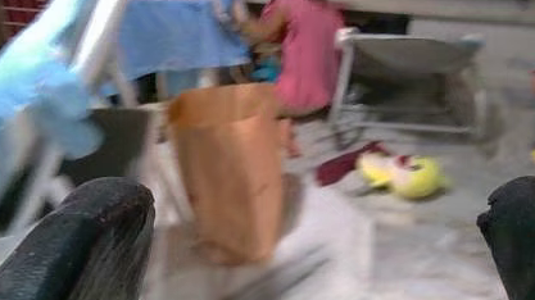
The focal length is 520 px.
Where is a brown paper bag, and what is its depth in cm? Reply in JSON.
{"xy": [231, 168], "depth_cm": 104.9}
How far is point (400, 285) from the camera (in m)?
1.111
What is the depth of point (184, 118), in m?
1.177
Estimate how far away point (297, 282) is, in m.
1.112
